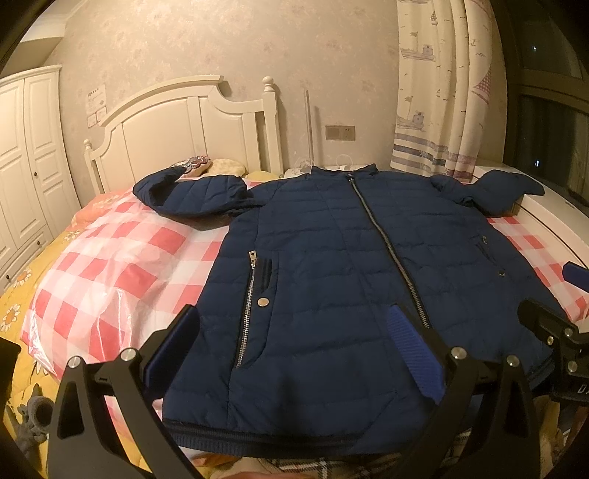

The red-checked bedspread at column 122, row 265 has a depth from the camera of 29.0 cm.
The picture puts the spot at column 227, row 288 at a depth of 27.4 cm.
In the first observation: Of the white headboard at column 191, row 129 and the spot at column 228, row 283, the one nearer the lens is the spot at column 228, row 283.
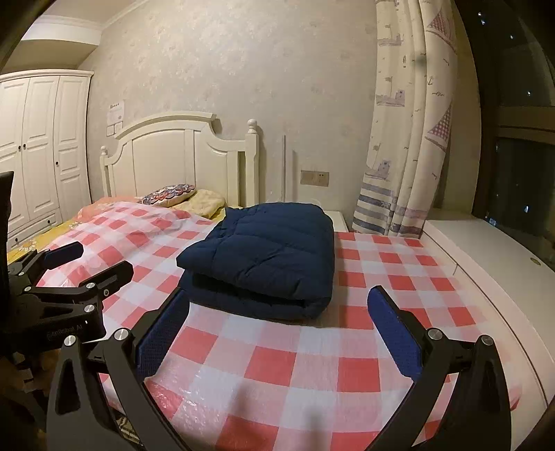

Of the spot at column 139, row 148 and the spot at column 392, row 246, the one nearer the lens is the spot at column 392, row 246.
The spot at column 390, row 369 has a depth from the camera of 21.5 cm.
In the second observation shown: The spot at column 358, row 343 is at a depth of 26.6 cm.
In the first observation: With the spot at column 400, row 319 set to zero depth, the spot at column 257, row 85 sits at 95.3 cm.
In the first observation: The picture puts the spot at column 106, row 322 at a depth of 21.5 cm.
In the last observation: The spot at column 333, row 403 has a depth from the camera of 18.1 cm.
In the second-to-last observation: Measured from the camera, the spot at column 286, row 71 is 100.1 cm away.
